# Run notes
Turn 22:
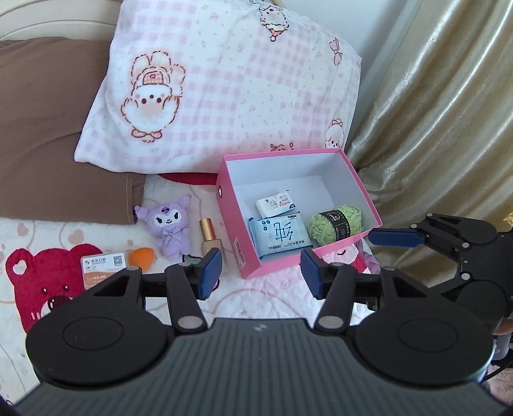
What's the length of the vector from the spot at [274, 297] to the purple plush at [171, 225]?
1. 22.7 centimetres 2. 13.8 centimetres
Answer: 1
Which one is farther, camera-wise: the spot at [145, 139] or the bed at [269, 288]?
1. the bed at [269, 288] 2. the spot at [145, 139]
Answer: 1
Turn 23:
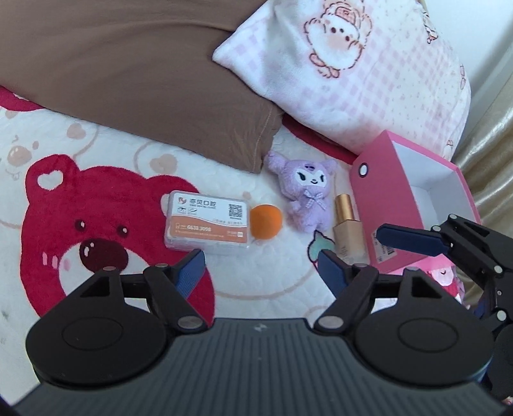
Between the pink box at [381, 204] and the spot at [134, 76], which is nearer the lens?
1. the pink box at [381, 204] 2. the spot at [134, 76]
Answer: 2
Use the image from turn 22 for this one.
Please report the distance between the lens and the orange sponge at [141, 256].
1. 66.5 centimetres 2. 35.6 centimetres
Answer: 2
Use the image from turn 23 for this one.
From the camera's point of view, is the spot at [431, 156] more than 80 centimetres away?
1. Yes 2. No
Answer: 2
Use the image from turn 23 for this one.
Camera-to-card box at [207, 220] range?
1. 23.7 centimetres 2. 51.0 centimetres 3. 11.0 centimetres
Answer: 1
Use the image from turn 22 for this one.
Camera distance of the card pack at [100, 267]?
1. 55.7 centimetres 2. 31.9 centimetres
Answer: 2
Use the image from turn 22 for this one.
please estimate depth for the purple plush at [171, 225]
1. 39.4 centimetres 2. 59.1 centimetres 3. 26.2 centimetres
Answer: 1
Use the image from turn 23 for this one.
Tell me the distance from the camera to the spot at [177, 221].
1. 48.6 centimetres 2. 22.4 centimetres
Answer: 2
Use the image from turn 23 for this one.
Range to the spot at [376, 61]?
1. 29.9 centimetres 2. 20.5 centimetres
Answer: 1
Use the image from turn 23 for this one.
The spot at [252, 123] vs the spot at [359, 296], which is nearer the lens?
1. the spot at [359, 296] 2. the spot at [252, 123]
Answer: 1
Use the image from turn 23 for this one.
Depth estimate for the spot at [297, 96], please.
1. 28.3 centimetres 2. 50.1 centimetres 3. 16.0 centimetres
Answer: 1
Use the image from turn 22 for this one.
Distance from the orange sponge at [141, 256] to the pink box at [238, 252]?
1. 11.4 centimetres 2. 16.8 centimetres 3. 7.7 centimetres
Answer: 2
